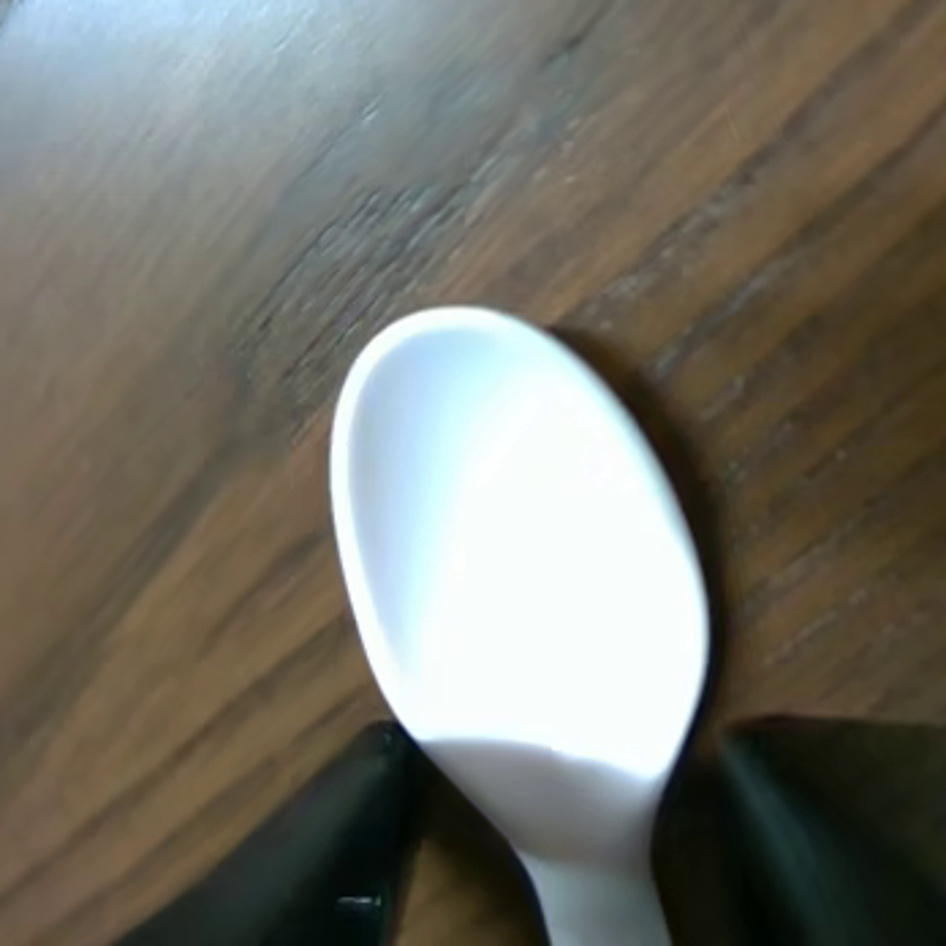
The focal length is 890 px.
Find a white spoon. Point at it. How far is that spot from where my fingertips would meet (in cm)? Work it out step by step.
Where the fingertips would meet: at (550, 771), depth ≈ 9.5 cm
White spoon: at (512, 536), depth ≈ 8.4 cm
Forward = object depth − fingertip depth = 8.4 − 9.5 = -1.1 cm
Right of the fingertips ≈ -0.4 cm
Down from the fingertips ≈ -2.6 cm
Straight-line distance = √(forward² + right² + down²) = √((-1.1)² + (-0.4)² + (-2.6)²) = 2.9 cm
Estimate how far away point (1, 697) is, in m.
0.103
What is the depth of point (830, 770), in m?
0.097
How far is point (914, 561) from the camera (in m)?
0.089
